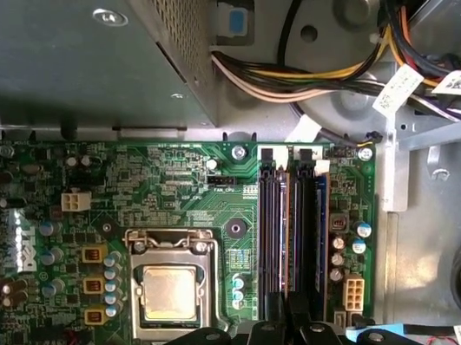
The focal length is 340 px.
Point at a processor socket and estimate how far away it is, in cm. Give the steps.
Location: (168, 299)
Endpoints: (169, 265), (169, 321)
Span in the image = 321 - 265 = 56 px
Physical span ≈ 3.3 cm
Distance = focal length * physical span / span in the image = 340 * 3.3 / 56 = 20.0 cm
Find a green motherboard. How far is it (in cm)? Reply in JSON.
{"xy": [122, 244], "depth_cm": 19.9}
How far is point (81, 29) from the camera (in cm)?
7.1
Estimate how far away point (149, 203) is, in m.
0.198
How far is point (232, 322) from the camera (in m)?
0.205
